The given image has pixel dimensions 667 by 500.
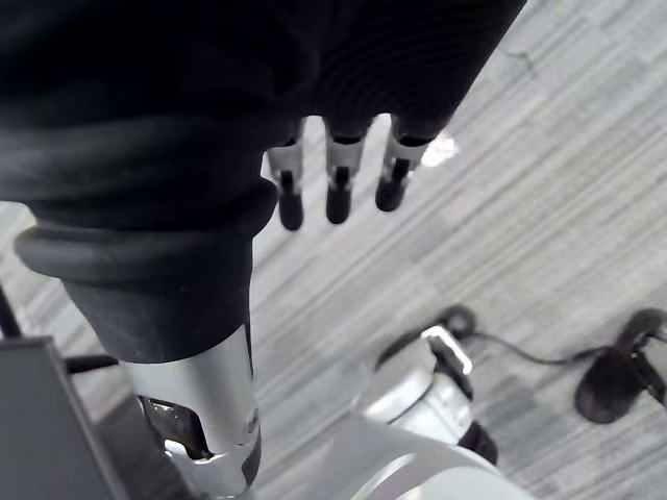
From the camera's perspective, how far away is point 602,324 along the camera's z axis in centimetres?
46.6

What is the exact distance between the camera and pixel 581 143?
0.486m

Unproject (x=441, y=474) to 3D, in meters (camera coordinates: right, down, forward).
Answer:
(0.065, 0.118, 0.174)

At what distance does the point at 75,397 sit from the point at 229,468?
0.601 metres

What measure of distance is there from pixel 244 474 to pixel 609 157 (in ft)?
2.083

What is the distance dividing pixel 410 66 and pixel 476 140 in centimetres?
54.1

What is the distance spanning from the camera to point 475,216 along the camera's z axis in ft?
1.743

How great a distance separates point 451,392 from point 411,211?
0.336 metres

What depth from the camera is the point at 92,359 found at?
647mm

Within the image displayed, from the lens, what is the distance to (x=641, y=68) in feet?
1.515

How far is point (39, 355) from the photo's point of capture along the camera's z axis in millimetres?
511

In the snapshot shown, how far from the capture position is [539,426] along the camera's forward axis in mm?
487

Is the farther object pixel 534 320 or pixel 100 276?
pixel 534 320

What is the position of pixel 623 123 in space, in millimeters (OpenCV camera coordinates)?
(454, -213, 469)

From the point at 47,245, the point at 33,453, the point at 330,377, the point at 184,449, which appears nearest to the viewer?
the point at 47,245

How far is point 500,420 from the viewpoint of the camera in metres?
0.505

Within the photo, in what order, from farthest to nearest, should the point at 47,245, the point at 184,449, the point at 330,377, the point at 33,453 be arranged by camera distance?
1. the point at 330,377
2. the point at 33,453
3. the point at 184,449
4. the point at 47,245

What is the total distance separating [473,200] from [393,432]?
414 mm

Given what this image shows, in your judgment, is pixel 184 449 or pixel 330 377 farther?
pixel 330 377

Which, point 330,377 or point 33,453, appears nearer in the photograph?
point 33,453

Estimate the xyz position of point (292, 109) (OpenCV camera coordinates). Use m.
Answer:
(-0.007, -0.034, 0.071)

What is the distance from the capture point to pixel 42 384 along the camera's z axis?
19.19 inches

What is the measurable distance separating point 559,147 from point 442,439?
1.577 feet
